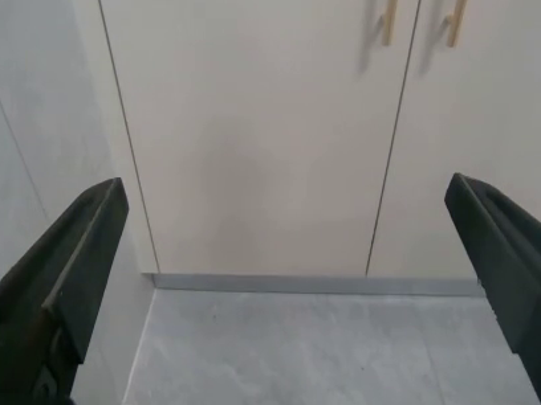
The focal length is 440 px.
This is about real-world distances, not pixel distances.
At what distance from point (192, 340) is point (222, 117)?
1.456ft

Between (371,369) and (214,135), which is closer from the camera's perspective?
(214,135)

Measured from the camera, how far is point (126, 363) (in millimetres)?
747

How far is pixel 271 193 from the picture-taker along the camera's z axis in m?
0.711

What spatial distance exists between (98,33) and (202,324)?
0.559 m

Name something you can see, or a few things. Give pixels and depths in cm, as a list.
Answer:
- cabinet doors (259, 111): 62.4 cm

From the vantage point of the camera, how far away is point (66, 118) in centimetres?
53.2

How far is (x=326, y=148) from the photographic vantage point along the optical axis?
0.661 meters

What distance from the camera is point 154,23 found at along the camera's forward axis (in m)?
0.550

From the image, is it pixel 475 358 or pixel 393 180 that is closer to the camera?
pixel 393 180

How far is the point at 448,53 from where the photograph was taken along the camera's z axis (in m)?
0.576

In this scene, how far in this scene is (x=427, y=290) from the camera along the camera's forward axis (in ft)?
3.002

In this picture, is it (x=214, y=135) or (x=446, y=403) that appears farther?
(x=446, y=403)

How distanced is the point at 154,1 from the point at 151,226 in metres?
0.368

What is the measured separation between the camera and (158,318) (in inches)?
33.75

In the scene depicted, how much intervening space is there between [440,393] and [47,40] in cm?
81.1

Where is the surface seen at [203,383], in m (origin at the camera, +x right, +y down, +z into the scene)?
(-0.119, 0.321, 0.755)

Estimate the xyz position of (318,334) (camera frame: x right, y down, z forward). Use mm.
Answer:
(93, 259, 846)
